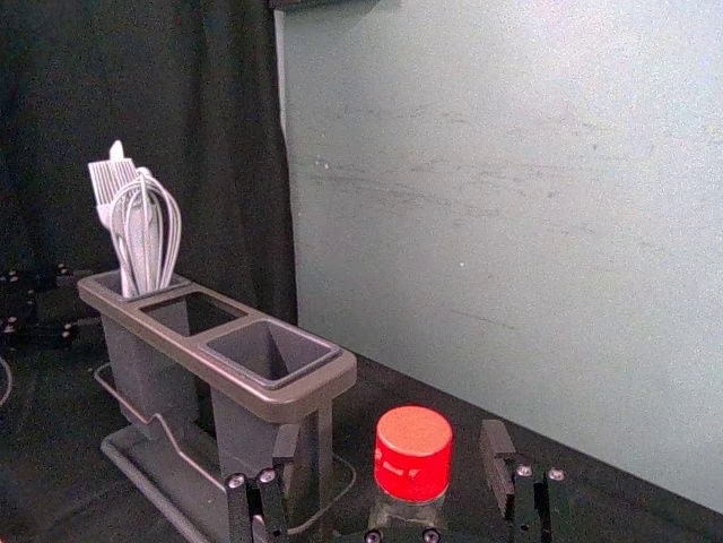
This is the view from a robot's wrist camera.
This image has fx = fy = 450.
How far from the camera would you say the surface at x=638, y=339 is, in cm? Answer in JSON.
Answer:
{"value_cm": 62.5}
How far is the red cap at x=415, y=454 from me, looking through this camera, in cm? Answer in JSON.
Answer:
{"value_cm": 16.6}
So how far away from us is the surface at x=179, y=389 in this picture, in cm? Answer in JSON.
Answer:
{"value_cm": 34.9}
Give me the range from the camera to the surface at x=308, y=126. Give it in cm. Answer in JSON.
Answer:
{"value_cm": 92.4}
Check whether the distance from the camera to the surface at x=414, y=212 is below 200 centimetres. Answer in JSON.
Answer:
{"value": true}
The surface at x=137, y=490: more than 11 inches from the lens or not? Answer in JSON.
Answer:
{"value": true}
